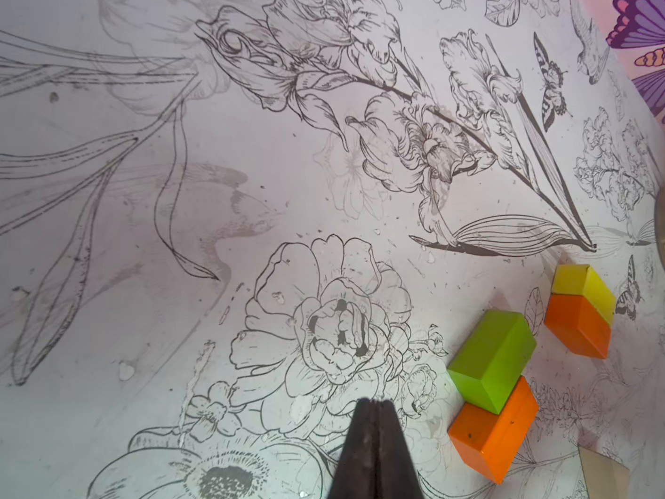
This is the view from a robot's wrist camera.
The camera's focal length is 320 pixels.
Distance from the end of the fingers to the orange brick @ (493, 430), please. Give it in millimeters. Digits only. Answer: 147
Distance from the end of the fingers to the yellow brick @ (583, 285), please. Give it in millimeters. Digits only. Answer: 264
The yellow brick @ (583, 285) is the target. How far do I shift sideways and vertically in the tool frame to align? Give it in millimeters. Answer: right by 185, down by 75
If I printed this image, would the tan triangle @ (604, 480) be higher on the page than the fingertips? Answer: no
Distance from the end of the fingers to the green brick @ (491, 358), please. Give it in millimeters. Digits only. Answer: 140
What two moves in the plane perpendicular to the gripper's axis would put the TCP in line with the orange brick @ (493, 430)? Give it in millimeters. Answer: right by 75, down by 107
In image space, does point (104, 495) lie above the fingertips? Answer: no
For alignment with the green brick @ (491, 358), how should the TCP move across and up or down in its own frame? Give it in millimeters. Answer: right by 76, down by 73
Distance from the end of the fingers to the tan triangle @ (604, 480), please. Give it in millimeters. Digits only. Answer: 331
